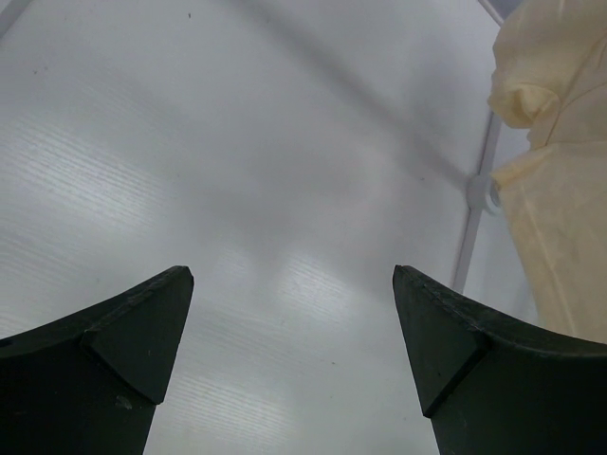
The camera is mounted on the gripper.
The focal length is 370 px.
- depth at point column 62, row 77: 287 mm
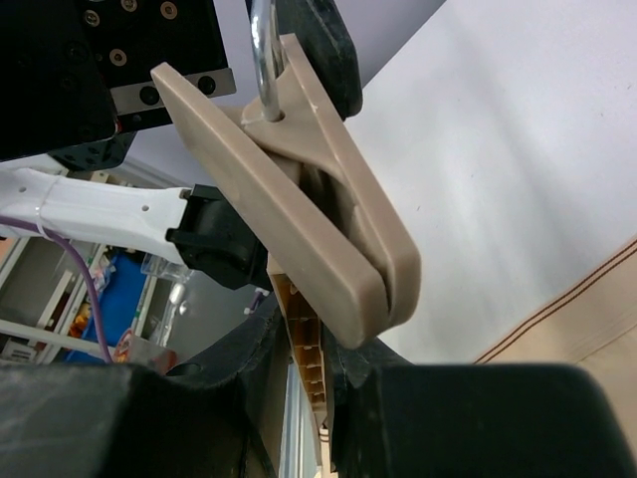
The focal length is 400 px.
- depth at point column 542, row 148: 270 mm
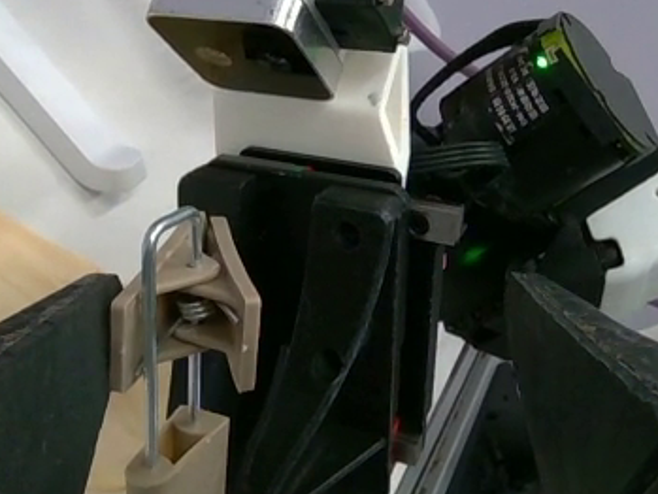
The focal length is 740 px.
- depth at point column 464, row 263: 301 mm
